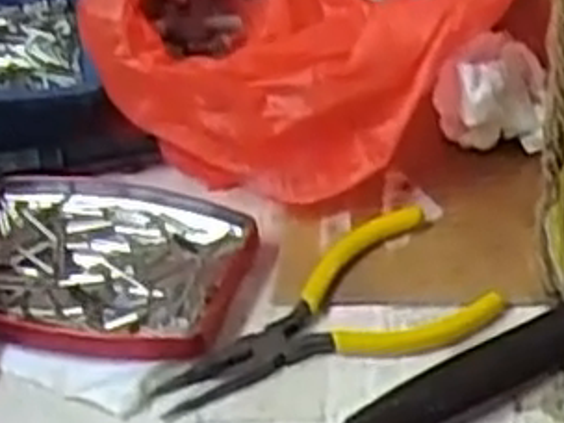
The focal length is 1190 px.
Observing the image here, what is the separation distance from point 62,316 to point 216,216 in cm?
7.2

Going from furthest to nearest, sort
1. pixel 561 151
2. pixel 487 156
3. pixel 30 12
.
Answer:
1. pixel 30 12
2. pixel 487 156
3. pixel 561 151

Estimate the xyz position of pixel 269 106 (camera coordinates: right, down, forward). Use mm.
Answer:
(-5, -41, 464)

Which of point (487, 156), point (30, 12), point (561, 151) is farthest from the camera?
point (30, 12)

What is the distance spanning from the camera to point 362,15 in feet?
1.632

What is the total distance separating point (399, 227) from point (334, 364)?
7.2cm

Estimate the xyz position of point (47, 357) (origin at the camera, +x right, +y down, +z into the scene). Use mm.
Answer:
(-85, 52, 443)

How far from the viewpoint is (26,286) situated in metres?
0.474

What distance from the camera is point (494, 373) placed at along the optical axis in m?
0.411

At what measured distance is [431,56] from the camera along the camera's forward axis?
47.1cm

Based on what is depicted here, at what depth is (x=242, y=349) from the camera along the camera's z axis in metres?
0.433

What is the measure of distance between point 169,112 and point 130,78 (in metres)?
0.021

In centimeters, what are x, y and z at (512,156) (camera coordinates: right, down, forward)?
(9.9, -2.3, 50.5)

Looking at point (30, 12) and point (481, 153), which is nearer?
point (481, 153)

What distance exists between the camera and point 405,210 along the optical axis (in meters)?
0.474

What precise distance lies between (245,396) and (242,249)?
6.7 centimetres

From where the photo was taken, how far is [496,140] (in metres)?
0.500

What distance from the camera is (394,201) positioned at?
0.494 meters

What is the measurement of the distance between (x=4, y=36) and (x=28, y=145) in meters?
0.085

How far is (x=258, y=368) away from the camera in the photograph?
16.84 inches

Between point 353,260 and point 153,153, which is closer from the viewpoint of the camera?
point 353,260

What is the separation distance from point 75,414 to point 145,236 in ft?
0.304
